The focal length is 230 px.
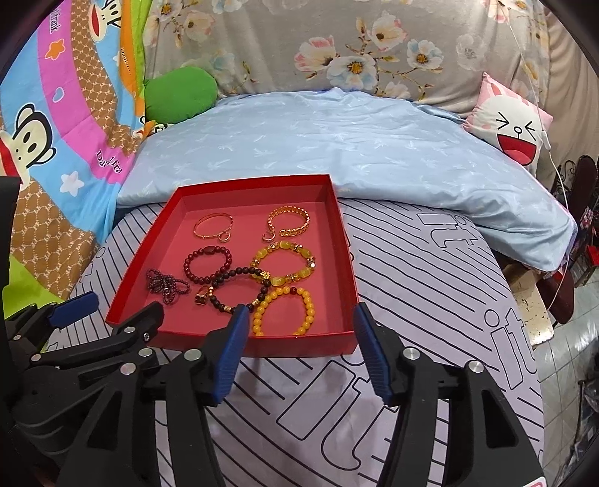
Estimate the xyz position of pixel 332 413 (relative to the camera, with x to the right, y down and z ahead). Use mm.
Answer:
(26, 133, 156)

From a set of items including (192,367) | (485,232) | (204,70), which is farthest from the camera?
(204,70)

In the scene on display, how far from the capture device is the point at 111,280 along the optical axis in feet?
0.844

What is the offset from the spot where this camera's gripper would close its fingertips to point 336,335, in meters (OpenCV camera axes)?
(0.025, 0.025, 0.032)

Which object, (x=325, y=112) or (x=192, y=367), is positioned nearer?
(x=192, y=367)

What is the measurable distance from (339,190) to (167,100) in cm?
84.6

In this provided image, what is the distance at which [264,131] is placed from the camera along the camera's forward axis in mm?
520

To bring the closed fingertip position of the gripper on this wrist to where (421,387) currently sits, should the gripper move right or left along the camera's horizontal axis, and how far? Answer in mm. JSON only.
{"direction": "right", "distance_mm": 36}

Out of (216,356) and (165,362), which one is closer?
(216,356)

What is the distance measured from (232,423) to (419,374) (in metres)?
0.167

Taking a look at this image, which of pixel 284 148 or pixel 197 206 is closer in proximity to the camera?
pixel 197 206

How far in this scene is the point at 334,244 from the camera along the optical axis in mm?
287

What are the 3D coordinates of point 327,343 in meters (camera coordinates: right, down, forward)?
(0.020, 0.070, 0.169)

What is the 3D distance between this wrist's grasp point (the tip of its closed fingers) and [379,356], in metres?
0.061

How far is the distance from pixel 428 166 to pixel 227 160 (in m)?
0.398

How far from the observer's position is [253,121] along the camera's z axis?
591mm

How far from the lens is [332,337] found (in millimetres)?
164

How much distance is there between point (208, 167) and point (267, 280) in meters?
0.280

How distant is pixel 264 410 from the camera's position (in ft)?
0.521

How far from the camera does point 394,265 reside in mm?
261

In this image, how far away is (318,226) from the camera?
0.315m

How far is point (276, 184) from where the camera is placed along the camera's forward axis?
0.329m

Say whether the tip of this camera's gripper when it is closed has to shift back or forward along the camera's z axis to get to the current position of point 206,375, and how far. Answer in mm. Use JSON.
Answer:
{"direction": "back", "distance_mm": 61}

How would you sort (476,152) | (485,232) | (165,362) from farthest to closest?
1. (476,152)
2. (485,232)
3. (165,362)

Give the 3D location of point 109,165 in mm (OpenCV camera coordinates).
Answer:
(-465, -212, 392)

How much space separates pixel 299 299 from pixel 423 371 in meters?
0.178

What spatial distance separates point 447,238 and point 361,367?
231 millimetres
